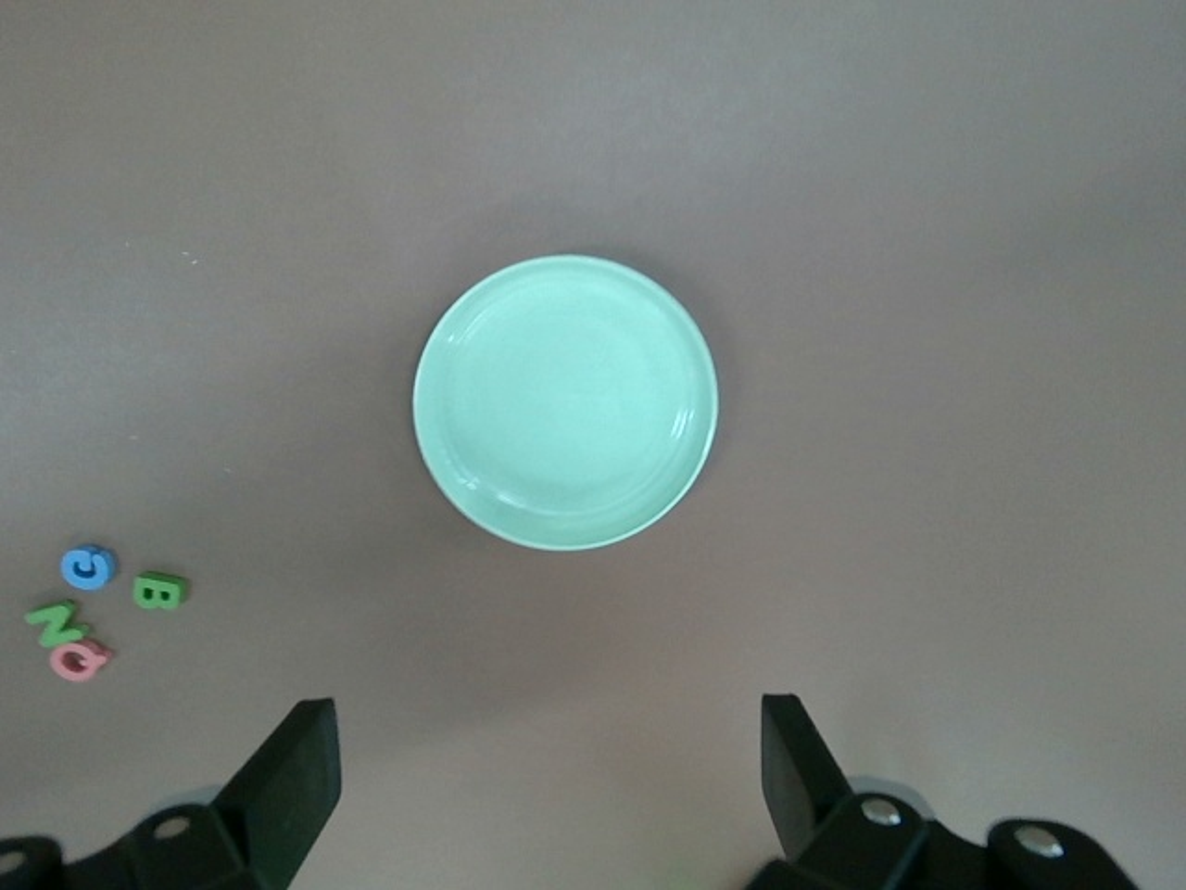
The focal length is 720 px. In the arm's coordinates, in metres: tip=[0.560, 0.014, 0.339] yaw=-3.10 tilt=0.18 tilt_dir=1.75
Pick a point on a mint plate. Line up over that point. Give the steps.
Mint plate: pixel (566, 401)
Going straight down, the gripper lands at: (563, 392)
Gap right in the image: about 0.002 m
Gap up in the image: about -0.006 m
Image right, in the arm's axes = (cos(yaw), sin(yaw)) = (cos(-3.10), sin(-3.10)) = (-0.999, -0.042)
Image up, in the arm's axes = (-sin(yaw), cos(yaw)) = (0.042, -0.999)
Move = gap right * image right + gap up * image up = 0.002 * (-0.999, -0.042) + (-0.006) * (0.042, -0.999) = (-0.002, 0.006) m
New position = tip + move = (0.560, 0.014) + (-0.002, 0.006) = (0.558, 0.020) m
Length of the move = sqrt((-0.002)^2 + 0.006^2) = 0.006 m
Already lined up (within 0.02 m)? 0.006 < 0.02, so yes
